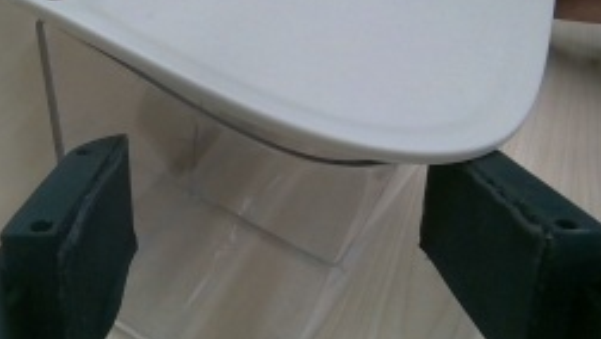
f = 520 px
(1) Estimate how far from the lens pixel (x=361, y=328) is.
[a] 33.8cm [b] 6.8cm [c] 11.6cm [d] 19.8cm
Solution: d
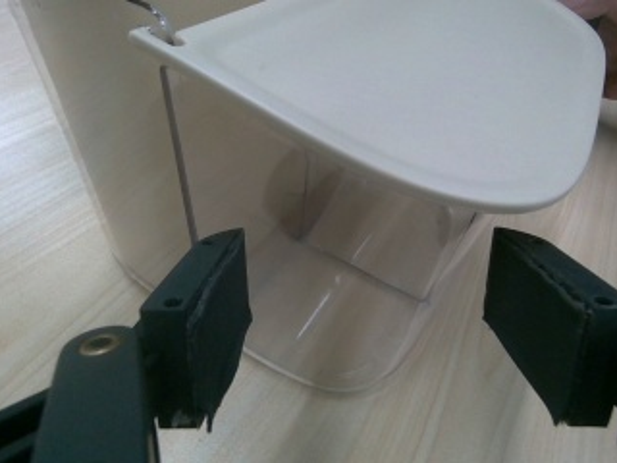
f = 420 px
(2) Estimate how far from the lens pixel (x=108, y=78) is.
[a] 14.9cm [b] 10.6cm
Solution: b
